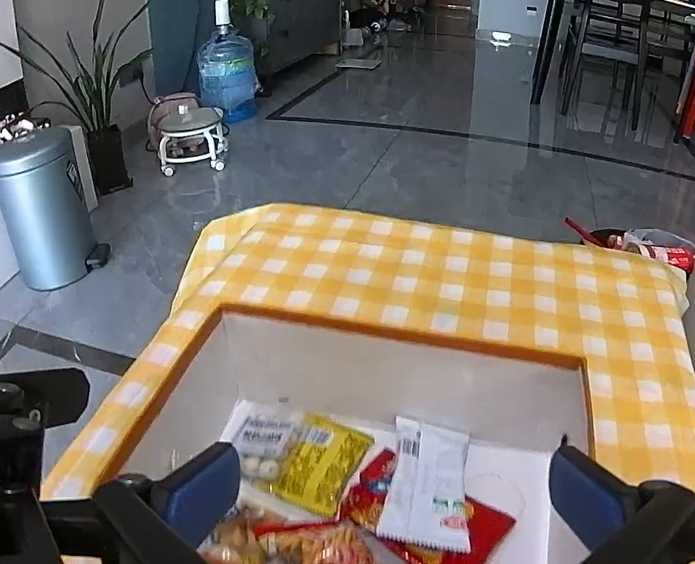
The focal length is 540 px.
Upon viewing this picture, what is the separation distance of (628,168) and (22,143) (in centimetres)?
217.2

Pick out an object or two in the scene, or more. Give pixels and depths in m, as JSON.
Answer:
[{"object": "white packet", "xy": [426, 481], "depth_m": 0.381}, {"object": "table", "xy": [441, 282], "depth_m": 0.656}, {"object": "silver-grey bin", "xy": [40, 208], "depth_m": 1.265}, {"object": "box", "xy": [404, 374], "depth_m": 0.428}, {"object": "red packet", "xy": [482, 534], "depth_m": 0.362}, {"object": "yellow packet", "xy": [327, 462], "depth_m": 0.427}]

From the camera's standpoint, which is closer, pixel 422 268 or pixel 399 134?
pixel 422 268

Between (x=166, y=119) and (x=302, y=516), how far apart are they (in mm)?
1885

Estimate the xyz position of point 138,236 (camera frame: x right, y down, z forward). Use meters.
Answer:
(-0.634, -0.143, 1.597)

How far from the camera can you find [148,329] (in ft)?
4.030

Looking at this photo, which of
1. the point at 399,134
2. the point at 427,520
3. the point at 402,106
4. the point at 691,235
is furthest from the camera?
the point at 402,106

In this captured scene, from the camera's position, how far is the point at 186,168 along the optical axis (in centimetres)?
201.2

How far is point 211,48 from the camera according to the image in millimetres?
2276

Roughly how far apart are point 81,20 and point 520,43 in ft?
11.490

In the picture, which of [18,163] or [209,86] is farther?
[209,86]

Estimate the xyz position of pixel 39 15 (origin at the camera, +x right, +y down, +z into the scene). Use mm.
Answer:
(-1100, -953, 1567)

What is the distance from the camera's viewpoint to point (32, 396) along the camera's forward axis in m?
0.145

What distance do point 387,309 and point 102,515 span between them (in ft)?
1.777

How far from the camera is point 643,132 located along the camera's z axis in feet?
8.161

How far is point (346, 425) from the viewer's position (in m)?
0.472

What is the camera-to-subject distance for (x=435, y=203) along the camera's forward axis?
1.762m

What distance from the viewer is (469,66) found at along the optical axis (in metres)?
3.412
